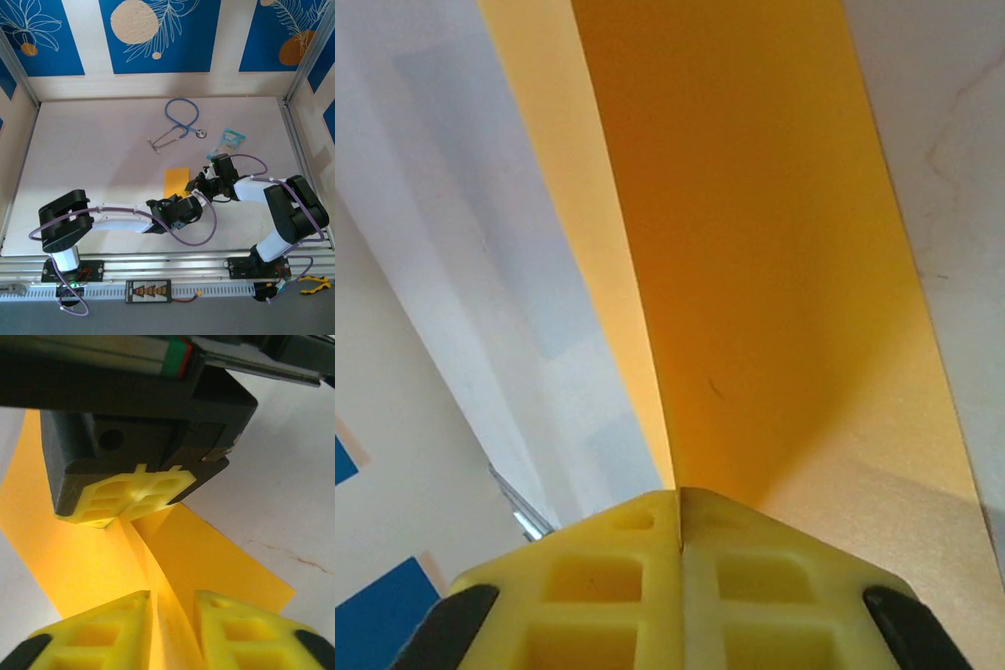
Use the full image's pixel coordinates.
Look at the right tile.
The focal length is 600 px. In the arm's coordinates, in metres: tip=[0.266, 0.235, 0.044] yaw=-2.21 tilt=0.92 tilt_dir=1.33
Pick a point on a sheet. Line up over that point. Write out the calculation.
Sheet: at (752, 246)
Going straight down, the gripper lands at: (791, 433)
Error right in the picture ≈ -0.015 m
Error up in the picture ≈ 0.032 m
Picture right, in the arm's axes = (cos(yaw), sin(yaw)) = (cos(-2.21), sin(-2.21)) = (-0.597, -0.803)
Picture up, in the arm's axes = (-sin(yaw), cos(yaw)) = (0.803, -0.597)
Move = error right × picture right + error up × picture up = -0.015 × (-0.597, -0.803) + 0.032 × (0.803, -0.597) = (0.035, -0.007) m
Goal = tip + move = (0.266, 0.235) + (0.035, -0.007) = (0.301, 0.228) m
Length of the move = √(0.035² + (-0.007)²) = 0.036 m
Lined up before moving (within 0.02 m)? 0.036 ≥ 0.02, so no
